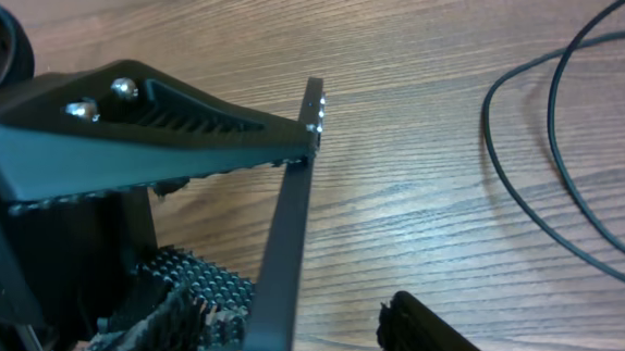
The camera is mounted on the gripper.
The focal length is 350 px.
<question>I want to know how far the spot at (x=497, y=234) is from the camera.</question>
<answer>0.277 m</answer>
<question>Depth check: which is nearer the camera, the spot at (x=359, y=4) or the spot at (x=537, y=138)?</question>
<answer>the spot at (x=537, y=138)</answer>
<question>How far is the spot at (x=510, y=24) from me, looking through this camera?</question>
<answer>0.330 m</answer>
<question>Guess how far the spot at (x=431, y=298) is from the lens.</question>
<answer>0.271 m</answer>
